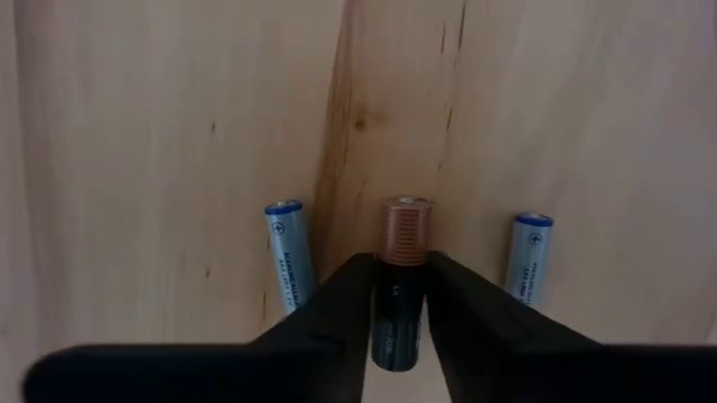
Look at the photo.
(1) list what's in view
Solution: A black gripper, a black-and-copper battery, two silver-and-blue batteries and a wooden surface.
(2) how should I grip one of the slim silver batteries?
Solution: Gently, by the sides, clear of the ends.
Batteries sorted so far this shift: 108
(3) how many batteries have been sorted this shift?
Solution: 108 batteries have been sorted so far this shift.
(4) If you measured straight from the point @ (168, 136) to the black-and-copper battery @ (401, 281) with a ruler, what would you get (centimeters)? A rough figure will do.
Solution: 7
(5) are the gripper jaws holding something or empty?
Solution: The jaws are closed around a battery.
